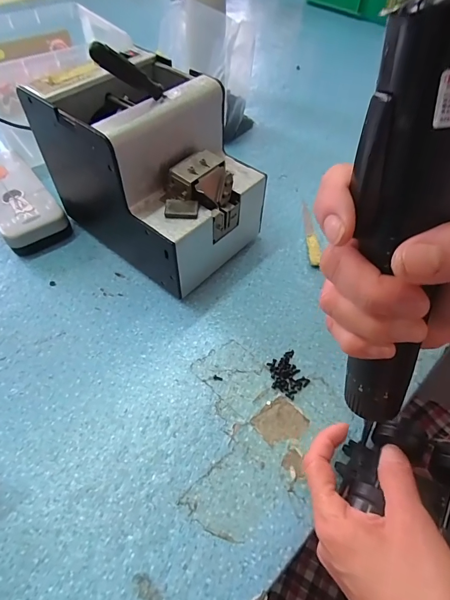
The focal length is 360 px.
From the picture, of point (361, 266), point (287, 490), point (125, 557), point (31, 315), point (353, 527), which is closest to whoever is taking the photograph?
point (361, 266)

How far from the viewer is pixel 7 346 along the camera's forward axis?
0.32 metres

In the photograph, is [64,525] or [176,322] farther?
[176,322]

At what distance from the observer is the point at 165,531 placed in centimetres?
23.9

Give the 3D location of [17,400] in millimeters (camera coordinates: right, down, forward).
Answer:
(-166, 81, 289)

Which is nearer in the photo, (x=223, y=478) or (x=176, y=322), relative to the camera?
(x=223, y=478)

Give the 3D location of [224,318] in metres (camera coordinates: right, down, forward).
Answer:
(0.000, 0.018, 0.341)

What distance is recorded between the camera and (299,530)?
242 mm

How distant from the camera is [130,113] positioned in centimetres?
27.5

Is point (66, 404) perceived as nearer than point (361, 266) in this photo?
No

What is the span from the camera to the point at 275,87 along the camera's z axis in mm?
618

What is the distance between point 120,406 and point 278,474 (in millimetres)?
133

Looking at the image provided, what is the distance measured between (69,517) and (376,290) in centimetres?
24.4

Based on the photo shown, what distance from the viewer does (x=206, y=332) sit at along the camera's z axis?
332 mm

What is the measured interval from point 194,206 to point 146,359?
0.14 metres

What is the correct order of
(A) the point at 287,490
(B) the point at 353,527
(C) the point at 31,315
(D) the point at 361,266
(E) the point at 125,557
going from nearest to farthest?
(D) the point at 361,266 < (B) the point at 353,527 < (E) the point at 125,557 < (A) the point at 287,490 < (C) the point at 31,315

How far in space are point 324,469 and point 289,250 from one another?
231 millimetres

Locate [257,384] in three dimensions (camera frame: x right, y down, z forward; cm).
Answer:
(2.8, 7.1, 30.3)

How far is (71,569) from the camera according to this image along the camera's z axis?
226 millimetres

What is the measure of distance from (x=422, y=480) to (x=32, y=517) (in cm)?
26.3

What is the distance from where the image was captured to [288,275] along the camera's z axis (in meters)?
0.37

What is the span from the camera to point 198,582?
0.733ft

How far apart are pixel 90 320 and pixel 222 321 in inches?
4.84
